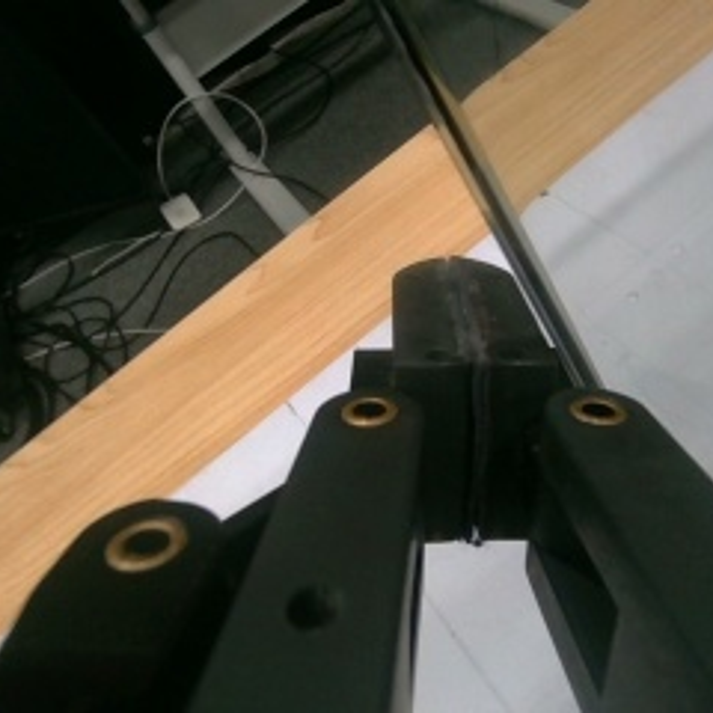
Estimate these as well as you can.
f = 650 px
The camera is 0.171 metres above the work surface.
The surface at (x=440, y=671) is 0.000 metres above the work surface.
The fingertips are 0.087 metres off the work surface.
